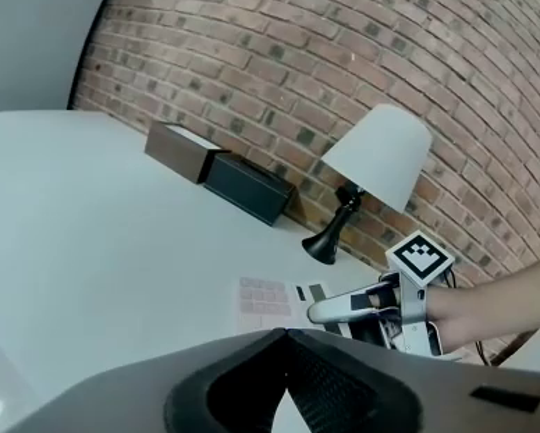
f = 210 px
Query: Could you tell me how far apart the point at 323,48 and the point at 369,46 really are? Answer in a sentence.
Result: Measured point to point, the point at 323,48 and the point at 369,46 are 12.3 centimeters apart.
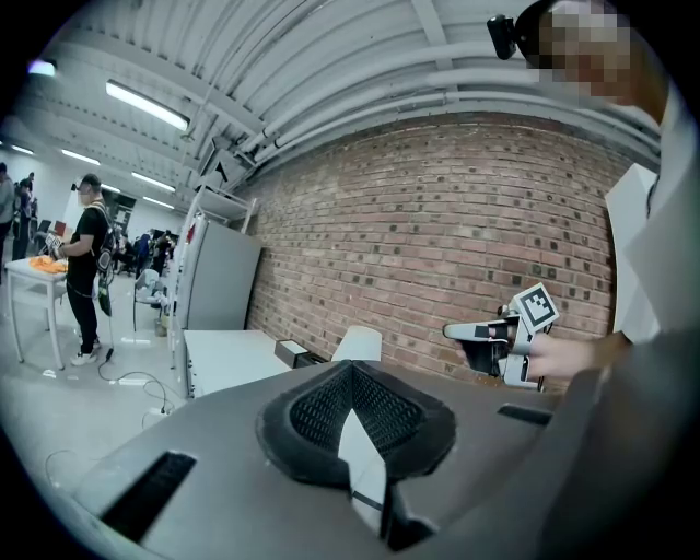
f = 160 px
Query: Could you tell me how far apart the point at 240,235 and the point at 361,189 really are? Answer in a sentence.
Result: Measured point to point, the point at 240,235 and the point at 361,189 are 102.0 centimeters apart.
